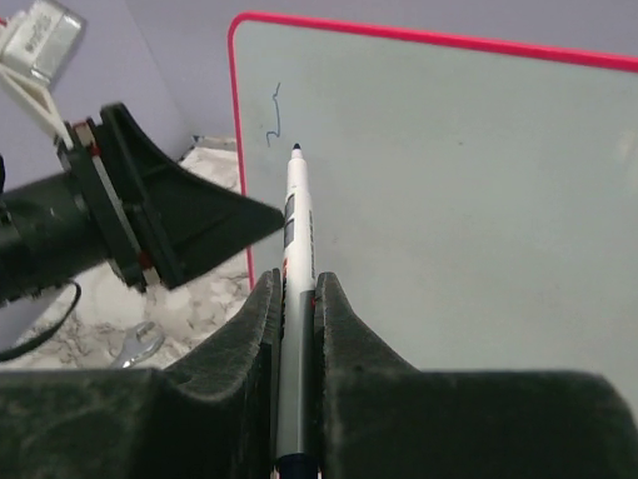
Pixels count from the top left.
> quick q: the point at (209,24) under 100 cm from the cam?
yes
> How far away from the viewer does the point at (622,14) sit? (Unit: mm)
427 mm
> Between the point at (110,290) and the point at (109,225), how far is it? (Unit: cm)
40.3 cm
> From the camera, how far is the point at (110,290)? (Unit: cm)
61.2 cm
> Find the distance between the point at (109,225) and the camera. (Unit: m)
0.246 m
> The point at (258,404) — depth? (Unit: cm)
8.6 cm
